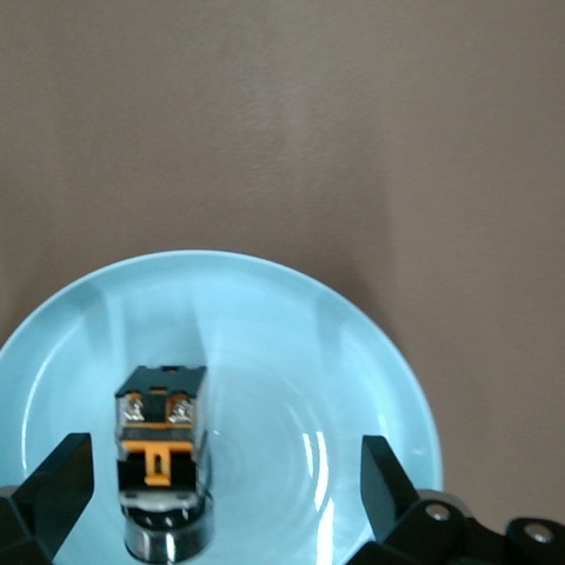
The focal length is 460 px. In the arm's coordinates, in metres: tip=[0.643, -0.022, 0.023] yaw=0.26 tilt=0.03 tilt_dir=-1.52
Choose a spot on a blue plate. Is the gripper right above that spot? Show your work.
Blue plate: pixel (305, 376)
Where the gripper would land: (231, 427)
Error right in the picture ~ 0.031 m
Error up in the picture ~ 0.022 m
Picture right, in the arm's axes = (cos(yaw), sin(yaw)) = (cos(0.26), sin(0.26)) = (0.966, 0.257)
Picture up, in the arm's axes = (-sin(yaw), cos(yaw)) = (-0.257, 0.966)
Move = error right * picture right + error up * picture up = 0.031 * (0.966, 0.257) + 0.022 * (-0.257, 0.966) = (0.024, 0.029) m
New position = tip + move = (0.643, -0.022) + (0.024, 0.029) = (0.667, 0.007) m
Length of the move = sqrt(0.024**2 + 0.029**2) = 0.038 m
Lined up (within 0.02 m)? 0.038 >= 0.02, so no
